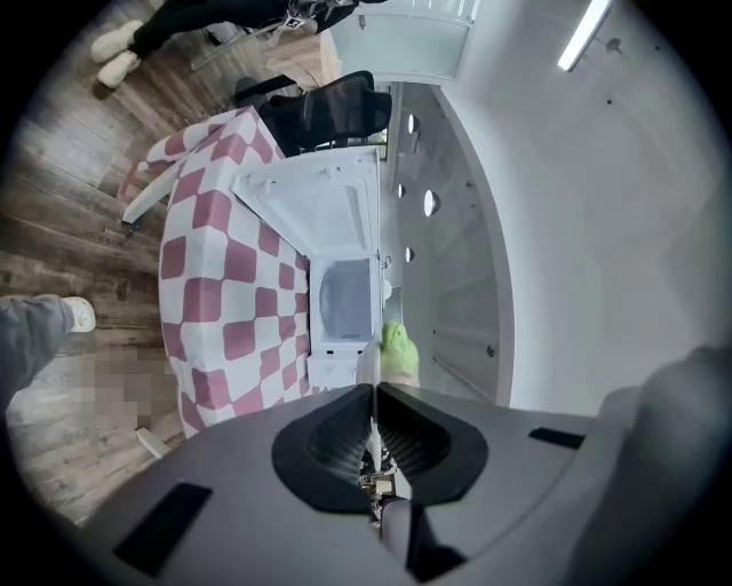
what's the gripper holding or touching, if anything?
Can't tell for sure; a lime-green object is just beyond the jaw tips
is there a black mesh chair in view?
Yes, by the table
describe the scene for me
A fisheye view, turned on its side, of a room with a wood-look floor and a table under a checkered cloth. A white microwave-like appliance sits on the table with its door open, and a lime-green object is near the gripper jaws. There's a black mesh chair by the table, and parts of people's legs are visible at the edges.
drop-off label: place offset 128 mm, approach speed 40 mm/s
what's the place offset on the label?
128 mm
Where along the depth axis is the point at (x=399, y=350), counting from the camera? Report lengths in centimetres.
The photo places the point at (x=399, y=350) at a depth of 11.6 cm.
